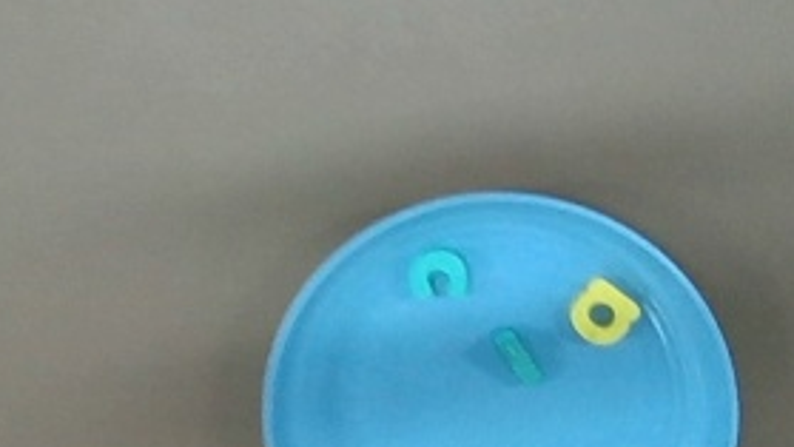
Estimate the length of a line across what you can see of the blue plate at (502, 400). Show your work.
True span ≈ 19.5 cm
Opposite edges: (266, 414), (738, 414)
Apparent span = 738 − 266 = 472 px
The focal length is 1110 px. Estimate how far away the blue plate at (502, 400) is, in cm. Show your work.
Depth = focal length × true span / apparent span = 1110 × 19.5 / 472 = 45.9 cm
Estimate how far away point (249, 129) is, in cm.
47.5
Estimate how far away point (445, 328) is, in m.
0.476
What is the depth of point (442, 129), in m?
0.464
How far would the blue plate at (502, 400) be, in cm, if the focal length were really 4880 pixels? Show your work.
Depth = focal length × true span / apparent span = 4880 × 19.5 / 472 = 201.6 cm
